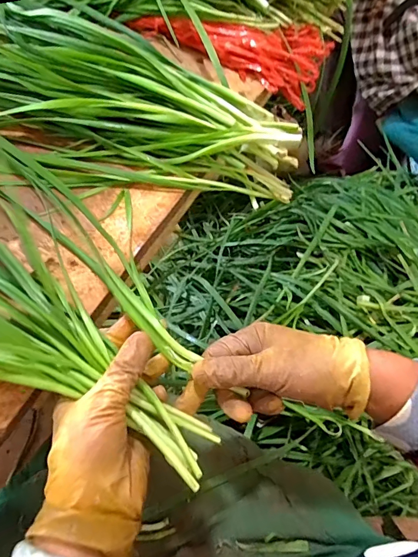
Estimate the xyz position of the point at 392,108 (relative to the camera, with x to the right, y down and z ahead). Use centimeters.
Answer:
(35.2, -32.5, 74.5)

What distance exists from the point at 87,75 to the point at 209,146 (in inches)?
5.58

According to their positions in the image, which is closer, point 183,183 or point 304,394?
point 304,394

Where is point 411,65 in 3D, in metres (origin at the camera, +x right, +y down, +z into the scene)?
(0.335, -0.353, 0.644)

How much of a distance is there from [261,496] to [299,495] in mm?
38

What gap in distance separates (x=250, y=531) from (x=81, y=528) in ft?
0.602

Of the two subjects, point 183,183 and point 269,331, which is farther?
point 183,183

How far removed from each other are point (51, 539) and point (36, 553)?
11 millimetres

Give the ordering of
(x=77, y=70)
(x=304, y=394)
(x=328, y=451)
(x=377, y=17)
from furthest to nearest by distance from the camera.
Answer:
(x=377, y=17)
(x=328, y=451)
(x=77, y=70)
(x=304, y=394)

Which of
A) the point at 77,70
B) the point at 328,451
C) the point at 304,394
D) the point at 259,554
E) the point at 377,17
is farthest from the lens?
the point at 377,17

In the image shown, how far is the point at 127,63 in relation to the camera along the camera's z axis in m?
0.377

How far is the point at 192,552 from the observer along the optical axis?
345 mm

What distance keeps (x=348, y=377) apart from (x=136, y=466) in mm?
158

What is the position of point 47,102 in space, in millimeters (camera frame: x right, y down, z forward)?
(-155, -169, 374)

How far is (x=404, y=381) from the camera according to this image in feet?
0.895

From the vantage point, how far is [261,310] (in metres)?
0.577

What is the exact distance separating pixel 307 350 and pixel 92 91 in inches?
12.23

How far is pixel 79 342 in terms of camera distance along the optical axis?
0.293m

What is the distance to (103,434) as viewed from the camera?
243 millimetres

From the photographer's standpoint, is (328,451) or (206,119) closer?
(206,119)

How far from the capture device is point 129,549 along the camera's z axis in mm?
229

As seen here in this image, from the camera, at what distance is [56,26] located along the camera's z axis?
0.409 metres

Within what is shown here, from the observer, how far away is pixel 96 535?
0.707ft
